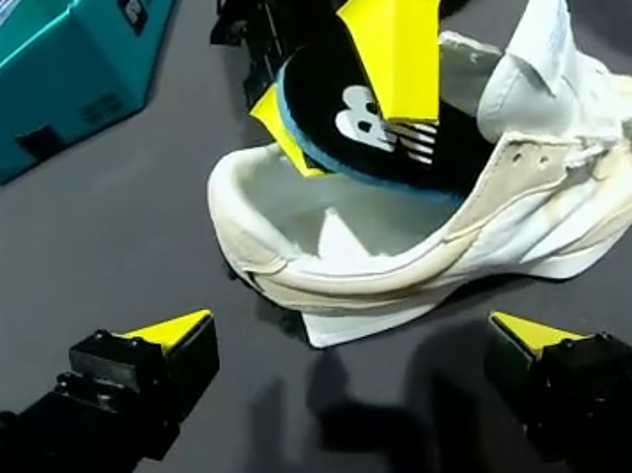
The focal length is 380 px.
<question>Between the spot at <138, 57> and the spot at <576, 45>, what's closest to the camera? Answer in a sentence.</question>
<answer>The spot at <576, 45> is nearer.</answer>
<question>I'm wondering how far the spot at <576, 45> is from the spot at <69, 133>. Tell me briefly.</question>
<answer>approx 21.2 in</answer>
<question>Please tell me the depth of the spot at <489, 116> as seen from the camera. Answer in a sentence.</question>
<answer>It's 4.2 in away.</answer>
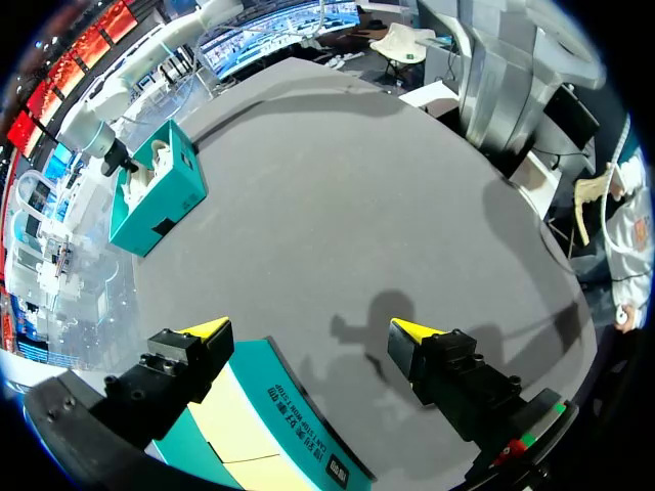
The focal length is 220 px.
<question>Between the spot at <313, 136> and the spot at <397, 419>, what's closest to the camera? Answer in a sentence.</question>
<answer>The spot at <397, 419> is nearer.</answer>
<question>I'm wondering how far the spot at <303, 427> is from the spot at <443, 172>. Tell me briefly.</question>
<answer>approx 20.8 in</answer>
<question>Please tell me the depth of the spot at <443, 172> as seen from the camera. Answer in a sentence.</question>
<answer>It's 15.3 in away.</answer>
